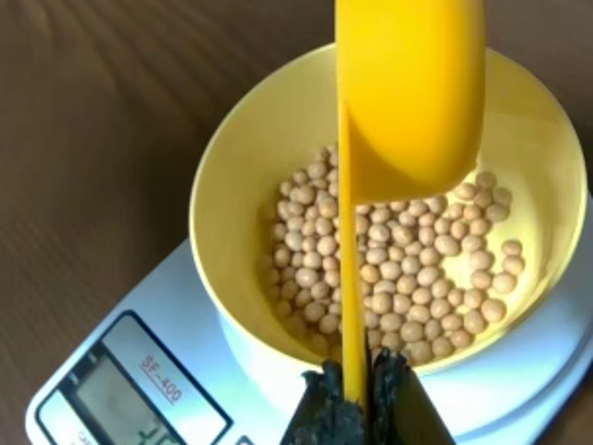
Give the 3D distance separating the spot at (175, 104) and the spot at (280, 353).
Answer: 20.9 cm
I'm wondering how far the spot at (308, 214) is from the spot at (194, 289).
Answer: 6.2 cm
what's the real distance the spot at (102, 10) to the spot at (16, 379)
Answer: 22.8 cm
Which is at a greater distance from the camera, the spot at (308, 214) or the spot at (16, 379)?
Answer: the spot at (16, 379)
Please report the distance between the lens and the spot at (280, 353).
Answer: 17.1 cm
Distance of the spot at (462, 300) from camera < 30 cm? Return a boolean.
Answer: true
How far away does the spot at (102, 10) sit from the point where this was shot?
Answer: 39.9 cm
